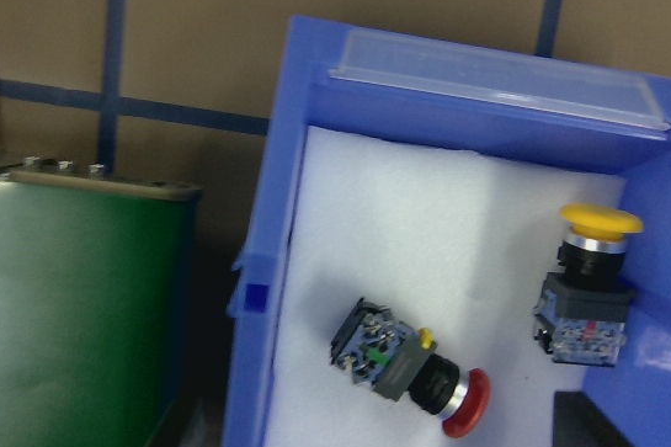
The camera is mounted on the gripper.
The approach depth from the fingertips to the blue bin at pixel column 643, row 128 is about 11.3 cm.
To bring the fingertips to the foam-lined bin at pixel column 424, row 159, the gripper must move 3.5 cm right, 6.3 cm up and 14.4 cm forward.
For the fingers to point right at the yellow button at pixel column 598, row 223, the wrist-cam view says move up.
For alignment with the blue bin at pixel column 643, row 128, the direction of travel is right.
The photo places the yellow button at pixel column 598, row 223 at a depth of 27.7 cm.
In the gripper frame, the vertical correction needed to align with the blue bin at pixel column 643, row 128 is 7.8 cm up.
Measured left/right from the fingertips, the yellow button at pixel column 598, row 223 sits 11.7 cm right.
